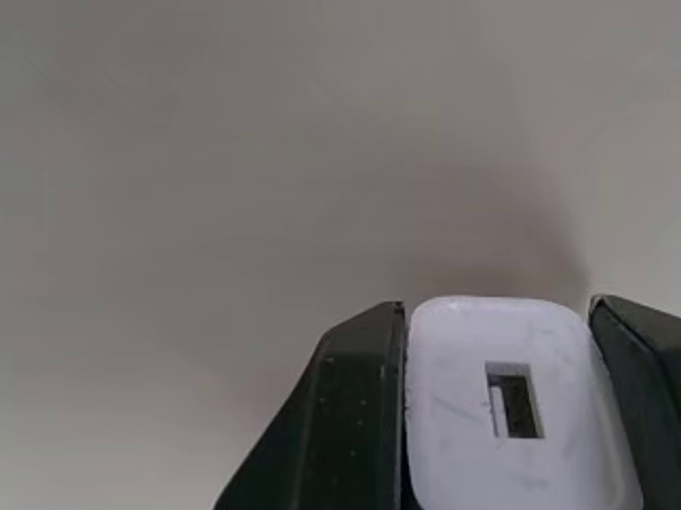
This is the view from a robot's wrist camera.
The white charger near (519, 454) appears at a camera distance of 78 millimeters.
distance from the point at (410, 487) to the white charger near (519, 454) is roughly 11 millimeters
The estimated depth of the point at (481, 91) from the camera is 92 millimeters.
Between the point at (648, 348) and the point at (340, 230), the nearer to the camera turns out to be the point at (648, 348).
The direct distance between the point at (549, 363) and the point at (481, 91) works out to 31 millimeters.
